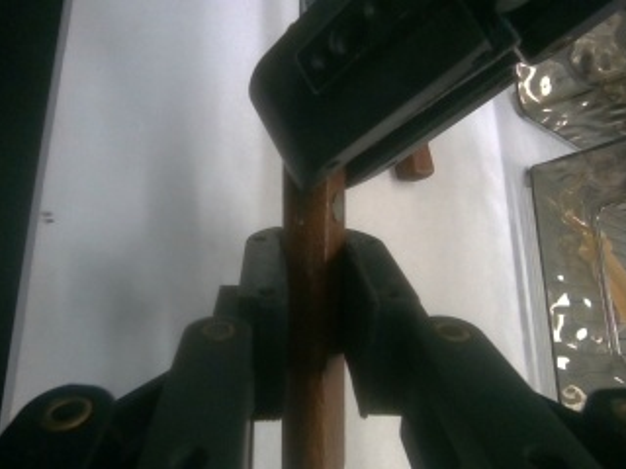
distance camera pixel (384, 114)
Tell me briefly. Around 0.066 m.
Between pixel (349, 51) and pixel (572, 75), what's the distance? Tell me briefly. Estimated: 0.239 m.
Distance from camera: which is greater, pixel (130, 413) or pixel (572, 75)? Tell me briefly. My answer is pixel (572, 75).
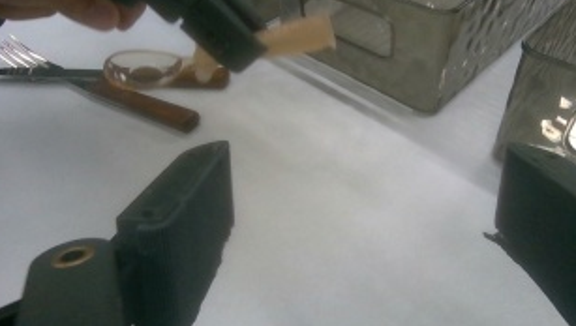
distance camera pixel (306, 302)
Tell me briefly. Around 0.191 m.
Between pixel (361, 259) and pixel (306, 302), what's the distance? Tell me briefly. Estimated: 0.034 m.
Distance from camera: which is greater, pixel (314, 30) or pixel (136, 128)? Tell me briefly. My answer is pixel (136, 128).
